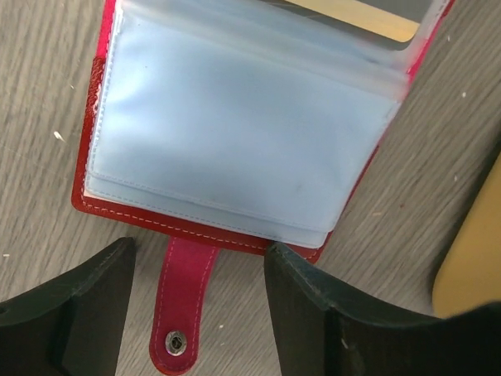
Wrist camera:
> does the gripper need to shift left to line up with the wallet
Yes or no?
No.
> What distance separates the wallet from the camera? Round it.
0.11m.
